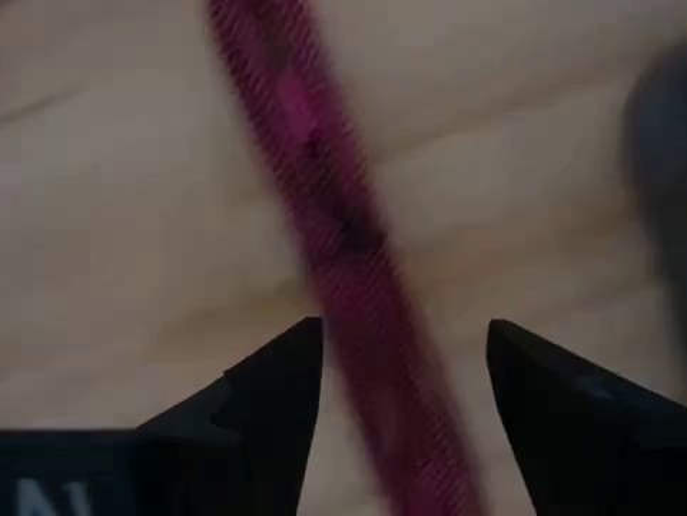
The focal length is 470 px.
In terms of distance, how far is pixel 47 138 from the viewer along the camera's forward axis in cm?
12.1

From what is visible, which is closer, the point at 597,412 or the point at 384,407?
the point at 597,412

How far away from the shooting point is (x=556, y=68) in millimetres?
116

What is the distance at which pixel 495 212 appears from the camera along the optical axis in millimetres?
122

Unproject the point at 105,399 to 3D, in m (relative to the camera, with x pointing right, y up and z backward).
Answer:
(-0.065, -0.039, -0.130)

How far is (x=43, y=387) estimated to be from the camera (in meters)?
0.130

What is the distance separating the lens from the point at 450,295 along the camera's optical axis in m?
0.125

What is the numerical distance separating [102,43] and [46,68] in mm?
15

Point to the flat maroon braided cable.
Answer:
(335, 245)

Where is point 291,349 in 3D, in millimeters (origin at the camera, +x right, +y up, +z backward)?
(-9, -17, -85)

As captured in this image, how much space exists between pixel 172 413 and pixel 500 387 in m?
0.064

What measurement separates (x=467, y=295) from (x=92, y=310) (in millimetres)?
101

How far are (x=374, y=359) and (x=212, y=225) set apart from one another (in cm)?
5.6

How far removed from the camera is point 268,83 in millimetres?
116

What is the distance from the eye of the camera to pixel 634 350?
12.6 centimetres

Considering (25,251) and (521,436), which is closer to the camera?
(521,436)

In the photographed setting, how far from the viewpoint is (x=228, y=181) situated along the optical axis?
0.399 ft

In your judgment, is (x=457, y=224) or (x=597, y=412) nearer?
(x=597, y=412)
